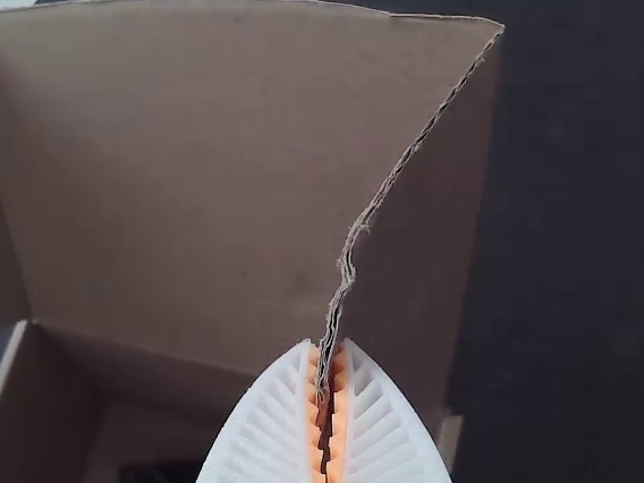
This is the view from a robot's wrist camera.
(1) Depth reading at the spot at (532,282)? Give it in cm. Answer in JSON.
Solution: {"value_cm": 31.2}
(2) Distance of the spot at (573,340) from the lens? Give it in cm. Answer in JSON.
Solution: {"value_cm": 28.9}
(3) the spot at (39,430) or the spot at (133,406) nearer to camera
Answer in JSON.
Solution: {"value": "spot at (39,430)"}
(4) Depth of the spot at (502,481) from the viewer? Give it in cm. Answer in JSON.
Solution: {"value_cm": 26.0}
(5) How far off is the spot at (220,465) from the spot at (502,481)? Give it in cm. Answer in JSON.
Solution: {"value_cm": 19.7}
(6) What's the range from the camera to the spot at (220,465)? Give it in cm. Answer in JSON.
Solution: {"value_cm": 10.7}
